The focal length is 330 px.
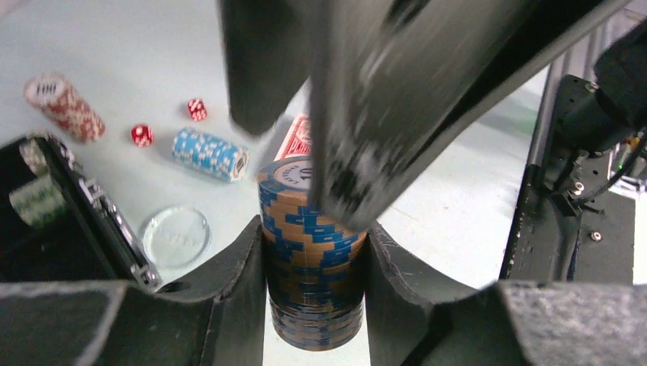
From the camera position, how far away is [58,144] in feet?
1.055

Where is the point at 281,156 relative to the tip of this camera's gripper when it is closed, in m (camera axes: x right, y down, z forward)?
(-0.045, -0.047, 0.205)

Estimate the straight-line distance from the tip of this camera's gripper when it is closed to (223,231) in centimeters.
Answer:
21.1

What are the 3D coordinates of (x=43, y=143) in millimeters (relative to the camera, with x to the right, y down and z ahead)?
(-271, -39, 311)

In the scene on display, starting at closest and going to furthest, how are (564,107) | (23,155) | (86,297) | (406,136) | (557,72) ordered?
(86,297) → (406,136) → (23,155) → (564,107) → (557,72)

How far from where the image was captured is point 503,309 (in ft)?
0.109

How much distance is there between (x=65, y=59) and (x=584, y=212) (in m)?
0.658

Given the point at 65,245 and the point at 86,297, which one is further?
the point at 65,245

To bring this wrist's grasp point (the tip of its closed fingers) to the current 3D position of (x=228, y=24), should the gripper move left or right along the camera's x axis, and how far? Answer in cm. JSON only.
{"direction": "left", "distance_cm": 2.9}

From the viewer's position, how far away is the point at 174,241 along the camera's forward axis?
320 millimetres

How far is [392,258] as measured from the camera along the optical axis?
92mm

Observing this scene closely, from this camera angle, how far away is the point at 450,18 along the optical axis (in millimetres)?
49

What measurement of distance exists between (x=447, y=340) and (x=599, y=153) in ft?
1.505

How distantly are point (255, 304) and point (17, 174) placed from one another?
0.366 meters

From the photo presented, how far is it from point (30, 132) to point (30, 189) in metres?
0.128

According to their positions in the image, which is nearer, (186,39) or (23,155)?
(23,155)

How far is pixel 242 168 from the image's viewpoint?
353 millimetres

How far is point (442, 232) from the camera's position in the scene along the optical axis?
34.9 centimetres

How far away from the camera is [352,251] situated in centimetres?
11.1

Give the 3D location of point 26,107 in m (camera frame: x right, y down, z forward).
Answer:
(-0.353, -0.090, 0.383)

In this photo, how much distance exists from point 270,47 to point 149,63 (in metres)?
0.394

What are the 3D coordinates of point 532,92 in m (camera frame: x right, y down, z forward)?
(0.286, -0.126, 0.450)

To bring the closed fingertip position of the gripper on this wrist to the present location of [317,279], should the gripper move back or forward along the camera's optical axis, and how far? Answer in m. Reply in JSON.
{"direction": "back", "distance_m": 0.039}

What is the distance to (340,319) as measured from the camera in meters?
0.120

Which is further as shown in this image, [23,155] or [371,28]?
[23,155]

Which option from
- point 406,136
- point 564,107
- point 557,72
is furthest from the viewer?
point 557,72
